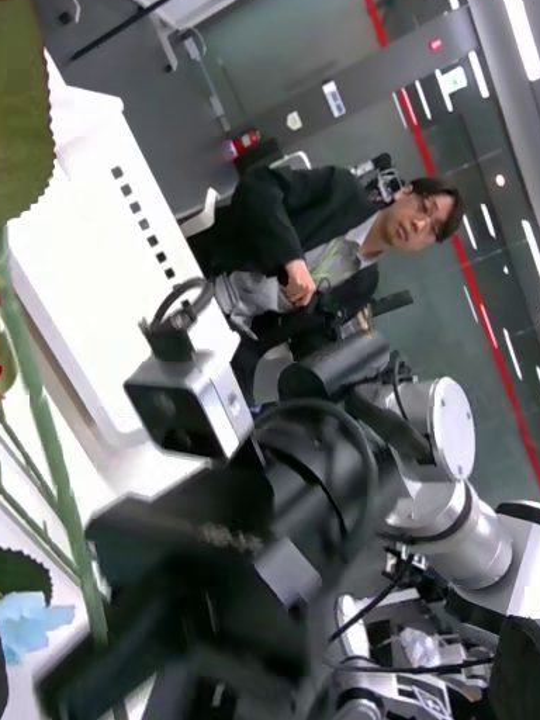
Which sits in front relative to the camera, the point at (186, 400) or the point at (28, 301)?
point at (186, 400)

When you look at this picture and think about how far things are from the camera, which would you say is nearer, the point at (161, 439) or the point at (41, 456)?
point at (161, 439)

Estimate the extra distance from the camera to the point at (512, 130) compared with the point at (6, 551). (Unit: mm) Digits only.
4858

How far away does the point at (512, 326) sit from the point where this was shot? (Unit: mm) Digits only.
5817

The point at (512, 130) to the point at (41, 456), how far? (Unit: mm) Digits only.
5788

